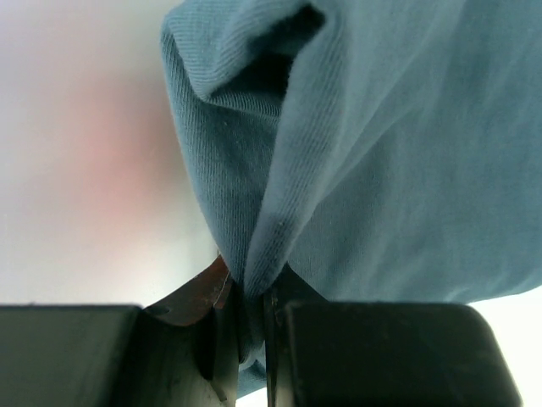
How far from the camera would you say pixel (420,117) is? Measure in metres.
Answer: I'd estimate 0.200 metres.
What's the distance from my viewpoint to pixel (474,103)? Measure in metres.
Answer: Approximately 0.208 metres.
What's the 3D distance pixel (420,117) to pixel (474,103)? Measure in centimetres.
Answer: Approximately 4.1 centimetres.
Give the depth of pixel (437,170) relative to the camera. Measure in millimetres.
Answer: I'd say 214 millimetres.
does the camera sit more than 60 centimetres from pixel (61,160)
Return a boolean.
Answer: false
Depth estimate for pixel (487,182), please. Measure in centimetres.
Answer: It's 22.2 centimetres away.
